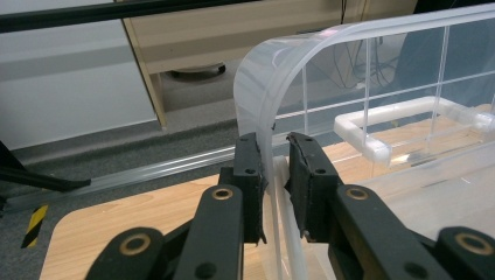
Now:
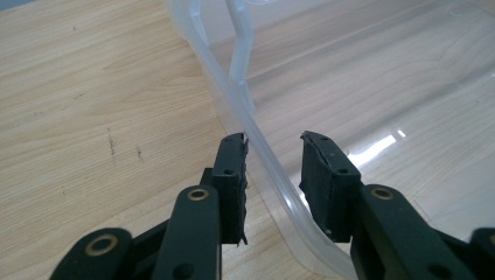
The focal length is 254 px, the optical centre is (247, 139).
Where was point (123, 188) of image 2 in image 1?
out of view
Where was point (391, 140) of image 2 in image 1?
out of view
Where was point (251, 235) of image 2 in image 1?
out of view
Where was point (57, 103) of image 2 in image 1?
out of view
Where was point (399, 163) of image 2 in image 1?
out of view
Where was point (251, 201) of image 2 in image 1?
out of view
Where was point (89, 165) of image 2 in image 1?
out of view
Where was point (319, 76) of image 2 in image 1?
out of view
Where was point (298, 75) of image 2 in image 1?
out of view
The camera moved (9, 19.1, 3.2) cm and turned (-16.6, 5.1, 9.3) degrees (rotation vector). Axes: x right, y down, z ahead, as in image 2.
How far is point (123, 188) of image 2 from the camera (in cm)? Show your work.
In image 1: out of view, so can't triangulate
Depth: about 19.7 cm
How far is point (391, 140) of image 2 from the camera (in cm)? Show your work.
In image 1: out of view, so can't triangulate
Depth: about 20.0 cm
